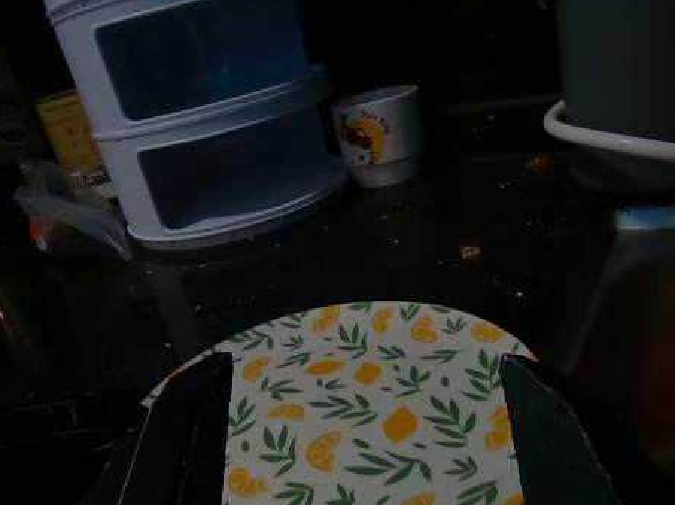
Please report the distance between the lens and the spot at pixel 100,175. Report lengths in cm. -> 67.0
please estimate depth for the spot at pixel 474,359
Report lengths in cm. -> 28.0
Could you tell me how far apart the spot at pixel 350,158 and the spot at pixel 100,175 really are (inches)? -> 11.8
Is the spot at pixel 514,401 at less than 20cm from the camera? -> Yes.
